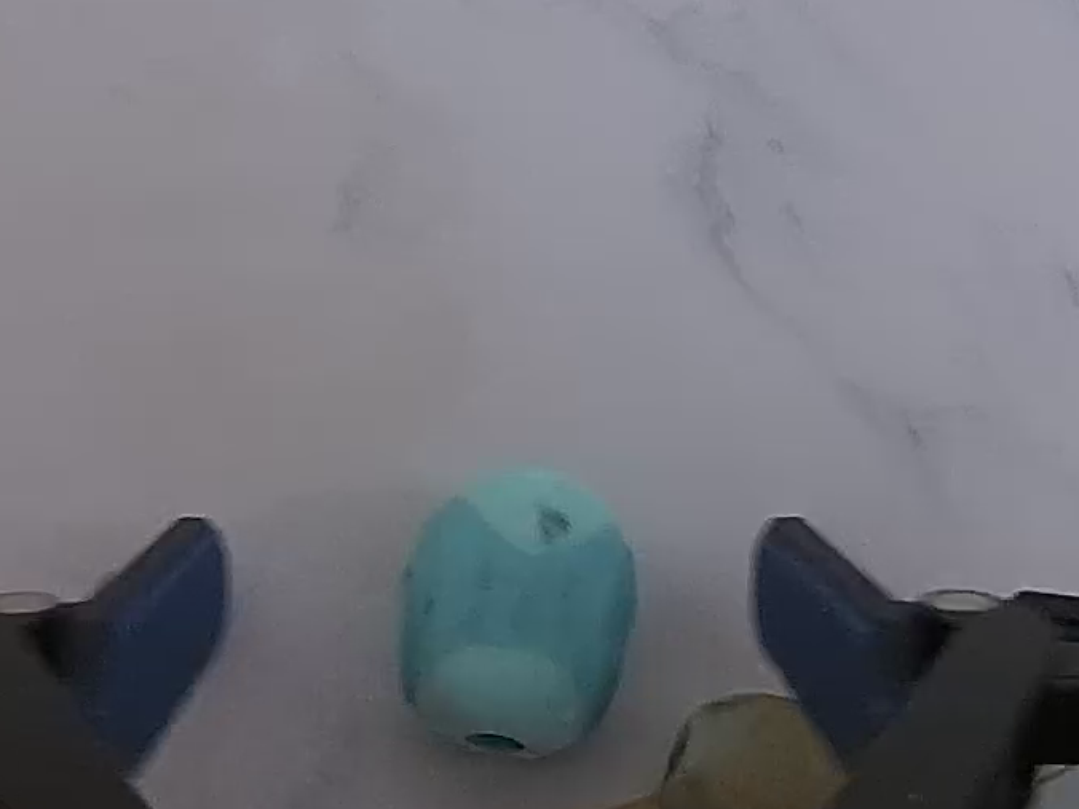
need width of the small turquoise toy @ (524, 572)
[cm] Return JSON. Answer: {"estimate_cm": 3.0}
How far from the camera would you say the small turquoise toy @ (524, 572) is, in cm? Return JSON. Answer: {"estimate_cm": 15.0}
